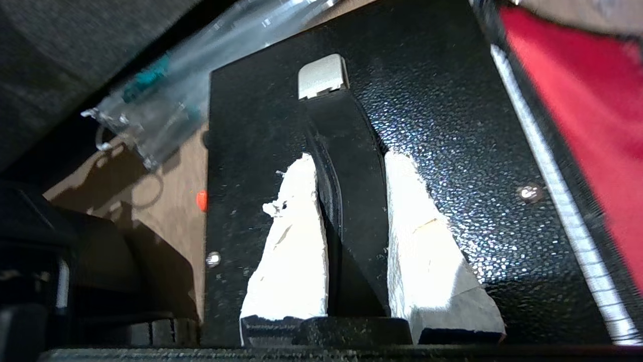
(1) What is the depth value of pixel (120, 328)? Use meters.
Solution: Looks like 0.345 m.
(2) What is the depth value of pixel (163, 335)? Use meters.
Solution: Looks like 0.371 m.
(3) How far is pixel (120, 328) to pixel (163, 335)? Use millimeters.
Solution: Looks like 46 mm.
